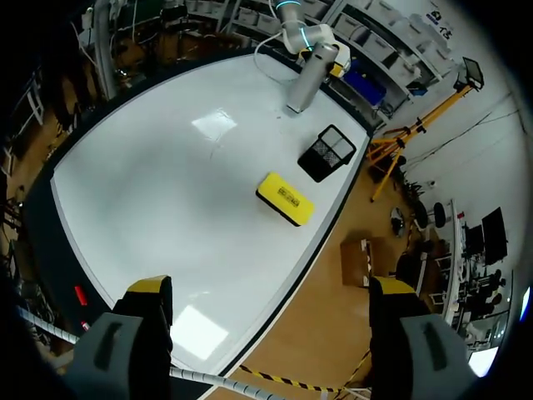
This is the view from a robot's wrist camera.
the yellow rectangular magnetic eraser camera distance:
317 millimeters.
